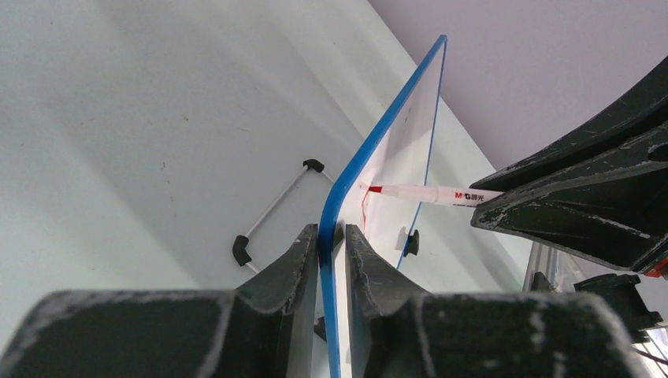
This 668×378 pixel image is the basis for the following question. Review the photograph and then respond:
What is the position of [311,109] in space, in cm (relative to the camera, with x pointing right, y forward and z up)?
(-3.3, 44.5, 10.5)

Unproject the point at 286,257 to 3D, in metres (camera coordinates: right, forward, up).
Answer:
(-0.015, 0.102, -0.021)

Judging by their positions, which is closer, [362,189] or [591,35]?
[362,189]

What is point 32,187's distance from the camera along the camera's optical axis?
8.85 inches

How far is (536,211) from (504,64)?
0.637 meters

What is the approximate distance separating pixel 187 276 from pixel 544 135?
735 mm

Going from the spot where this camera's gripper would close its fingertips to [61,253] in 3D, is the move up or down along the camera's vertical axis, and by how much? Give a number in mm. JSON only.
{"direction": "down", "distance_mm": 22}

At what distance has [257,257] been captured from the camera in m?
0.297

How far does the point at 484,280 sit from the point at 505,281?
62 millimetres

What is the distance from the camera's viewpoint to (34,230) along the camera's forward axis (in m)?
0.215

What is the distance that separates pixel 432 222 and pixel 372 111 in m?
0.196

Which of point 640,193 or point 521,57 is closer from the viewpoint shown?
point 640,193

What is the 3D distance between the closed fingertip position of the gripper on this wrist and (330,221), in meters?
0.011

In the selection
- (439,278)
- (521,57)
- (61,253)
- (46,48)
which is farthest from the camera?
(521,57)

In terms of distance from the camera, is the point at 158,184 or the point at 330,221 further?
the point at 158,184

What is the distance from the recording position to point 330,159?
0.418m

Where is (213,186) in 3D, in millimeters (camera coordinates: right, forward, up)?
(-111, 305, 3)

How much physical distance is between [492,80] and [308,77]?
17.79 inches

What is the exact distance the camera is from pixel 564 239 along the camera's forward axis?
7.04 inches

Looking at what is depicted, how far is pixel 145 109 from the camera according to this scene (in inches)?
11.84

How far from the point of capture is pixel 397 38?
0.788 m

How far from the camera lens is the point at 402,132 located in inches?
9.47

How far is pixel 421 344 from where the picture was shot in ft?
0.111

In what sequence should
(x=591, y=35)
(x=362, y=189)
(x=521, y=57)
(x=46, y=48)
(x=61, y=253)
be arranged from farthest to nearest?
(x=521, y=57)
(x=591, y=35)
(x=46, y=48)
(x=61, y=253)
(x=362, y=189)

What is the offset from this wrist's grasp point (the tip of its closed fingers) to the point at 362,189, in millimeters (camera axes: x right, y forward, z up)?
(15, 23, 19)

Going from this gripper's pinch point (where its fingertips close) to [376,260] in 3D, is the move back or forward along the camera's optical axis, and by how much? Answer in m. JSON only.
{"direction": "back", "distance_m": 0.049}

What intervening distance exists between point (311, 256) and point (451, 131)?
2.147 ft
